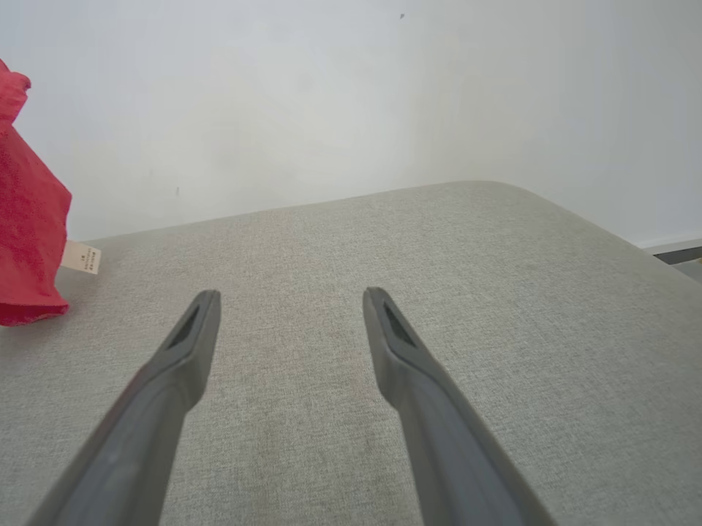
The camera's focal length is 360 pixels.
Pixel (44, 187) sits 241 mm from the camera.
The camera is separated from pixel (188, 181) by 572 mm.
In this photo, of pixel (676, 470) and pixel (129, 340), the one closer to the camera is pixel (676, 470).
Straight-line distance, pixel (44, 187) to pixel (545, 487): 359 mm.
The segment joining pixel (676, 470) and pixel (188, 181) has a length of 624 mm.
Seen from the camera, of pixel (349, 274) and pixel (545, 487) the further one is pixel (349, 274).
